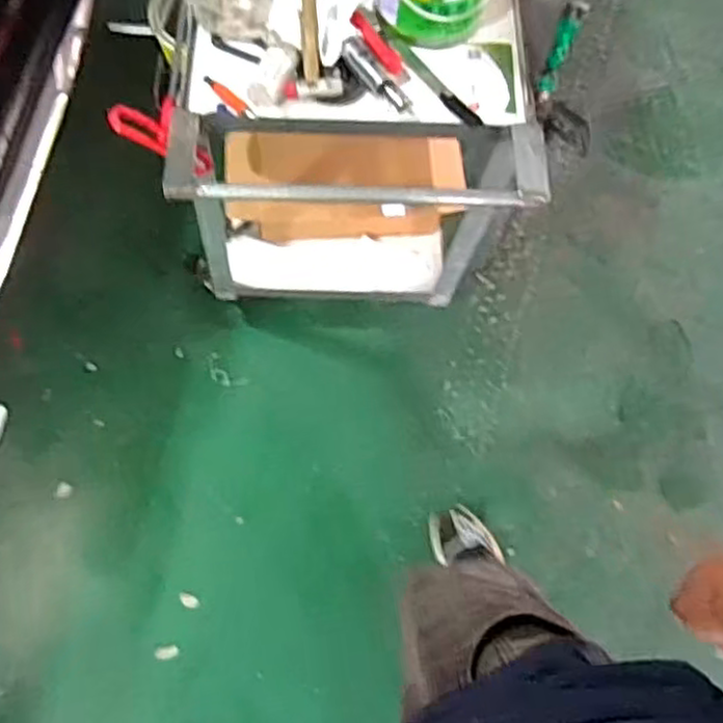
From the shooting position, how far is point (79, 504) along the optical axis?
1437 mm

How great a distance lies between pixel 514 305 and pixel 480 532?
498mm

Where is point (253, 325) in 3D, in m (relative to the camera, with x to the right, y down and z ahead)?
(-0.236, -0.080, 1.583)

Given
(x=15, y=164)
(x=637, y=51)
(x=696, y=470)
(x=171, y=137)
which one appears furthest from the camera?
(x=637, y=51)

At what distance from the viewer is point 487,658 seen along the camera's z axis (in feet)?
1.923

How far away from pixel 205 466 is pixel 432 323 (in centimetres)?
56.1

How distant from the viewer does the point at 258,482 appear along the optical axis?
148.1 centimetres

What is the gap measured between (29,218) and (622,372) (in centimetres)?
127.1

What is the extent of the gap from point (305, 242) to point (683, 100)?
1059 millimetres

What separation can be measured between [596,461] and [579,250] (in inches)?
18.12

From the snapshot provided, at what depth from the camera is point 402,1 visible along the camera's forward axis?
929 millimetres

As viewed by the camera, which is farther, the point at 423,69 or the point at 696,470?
the point at 696,470

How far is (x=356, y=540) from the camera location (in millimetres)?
1456

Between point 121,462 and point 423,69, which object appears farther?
point 121,462

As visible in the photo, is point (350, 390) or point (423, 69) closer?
point (423, 69)

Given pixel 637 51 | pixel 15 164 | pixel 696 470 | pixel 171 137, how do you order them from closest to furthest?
1. pixel 171 137
2. pixel 15 164
3. pixel 696 470
4. pixel 637 51

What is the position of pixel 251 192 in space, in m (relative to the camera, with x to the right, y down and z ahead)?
(-0.140, -0.215, 0.913)

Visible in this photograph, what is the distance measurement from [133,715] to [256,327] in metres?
0.759

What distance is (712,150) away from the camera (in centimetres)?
178.6

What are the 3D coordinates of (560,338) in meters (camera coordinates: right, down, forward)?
(0.423, -0.054, 1.602)

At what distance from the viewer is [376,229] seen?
58.17 inches

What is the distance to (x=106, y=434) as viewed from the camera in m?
1.477

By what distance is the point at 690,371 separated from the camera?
5.168 ft
